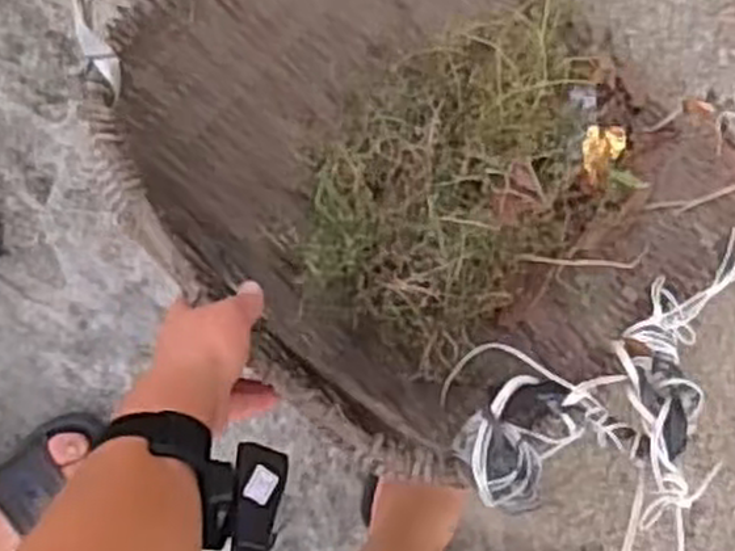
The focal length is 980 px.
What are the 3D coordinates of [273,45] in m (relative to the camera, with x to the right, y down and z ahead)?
(-0.072, -0.187, 0.805)

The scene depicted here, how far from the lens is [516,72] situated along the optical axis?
71.7 cm

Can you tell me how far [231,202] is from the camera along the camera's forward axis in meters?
0.853

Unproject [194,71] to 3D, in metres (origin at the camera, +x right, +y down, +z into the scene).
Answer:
(-0.131, -0.160, 0.786)

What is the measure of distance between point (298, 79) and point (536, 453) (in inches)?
14.48

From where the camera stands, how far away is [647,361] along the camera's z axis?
0.714m

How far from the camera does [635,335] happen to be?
28.46 inches

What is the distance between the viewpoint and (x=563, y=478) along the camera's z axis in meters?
1.022

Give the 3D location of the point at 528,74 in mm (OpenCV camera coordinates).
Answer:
(120, -148, 710)

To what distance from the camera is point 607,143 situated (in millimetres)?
774

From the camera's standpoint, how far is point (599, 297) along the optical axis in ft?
2.544

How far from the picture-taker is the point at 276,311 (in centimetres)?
85.0

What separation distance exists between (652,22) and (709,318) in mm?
300

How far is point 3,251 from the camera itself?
3.467 ft

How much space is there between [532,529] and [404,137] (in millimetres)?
507

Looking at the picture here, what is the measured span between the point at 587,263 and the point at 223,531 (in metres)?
0.393
